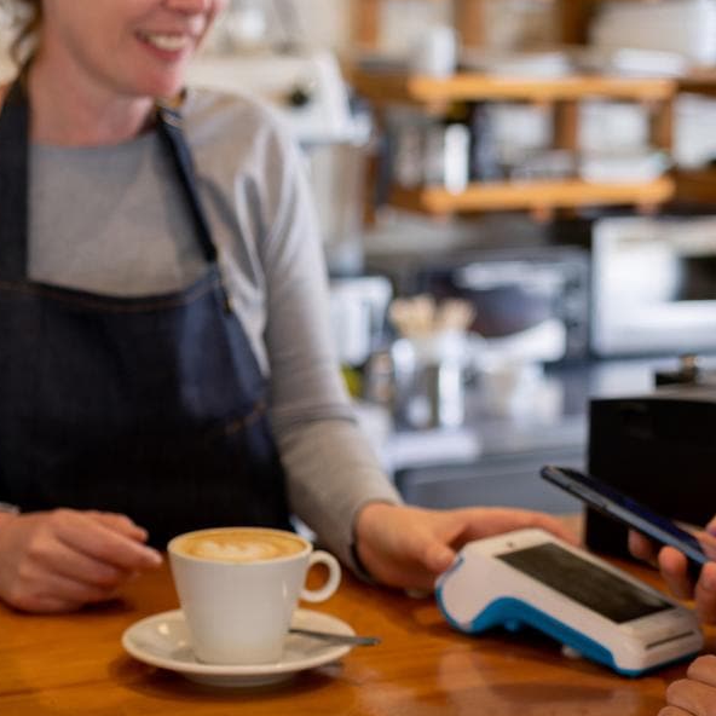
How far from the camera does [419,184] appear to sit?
14.6 feet

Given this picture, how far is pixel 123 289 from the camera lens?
227 centimetres

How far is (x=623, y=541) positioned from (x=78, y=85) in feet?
2.76

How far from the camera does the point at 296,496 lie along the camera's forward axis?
2.24 metres

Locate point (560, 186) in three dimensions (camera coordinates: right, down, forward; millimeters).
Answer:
(464, -391, 4496)

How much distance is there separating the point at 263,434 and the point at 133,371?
0.18m

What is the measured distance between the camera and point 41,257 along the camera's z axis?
2.25 m

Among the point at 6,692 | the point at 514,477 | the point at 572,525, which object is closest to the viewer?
the point at 6,692

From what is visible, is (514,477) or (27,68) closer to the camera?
(27,68)

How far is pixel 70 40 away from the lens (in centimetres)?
227

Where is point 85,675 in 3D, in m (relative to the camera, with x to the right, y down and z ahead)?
(-0.22, 0.26, 1.64)

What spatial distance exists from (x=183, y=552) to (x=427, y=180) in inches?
115

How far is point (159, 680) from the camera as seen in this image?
1.62 metres

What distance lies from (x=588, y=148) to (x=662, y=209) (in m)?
0.25

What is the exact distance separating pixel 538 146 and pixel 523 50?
244 millimetres

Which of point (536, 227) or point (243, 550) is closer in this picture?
point (243, 550)

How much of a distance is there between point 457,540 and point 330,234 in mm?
2778

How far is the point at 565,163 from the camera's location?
4.56 m

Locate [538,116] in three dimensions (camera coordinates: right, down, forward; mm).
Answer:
(448, -597, 4857)

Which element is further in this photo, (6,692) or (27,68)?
(27,68)

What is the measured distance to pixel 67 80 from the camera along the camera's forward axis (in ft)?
7.55

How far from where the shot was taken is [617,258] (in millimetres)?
4537

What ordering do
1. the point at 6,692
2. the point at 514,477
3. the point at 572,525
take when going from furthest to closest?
the point at 514,477, the point at 572,525, the point at 6,692
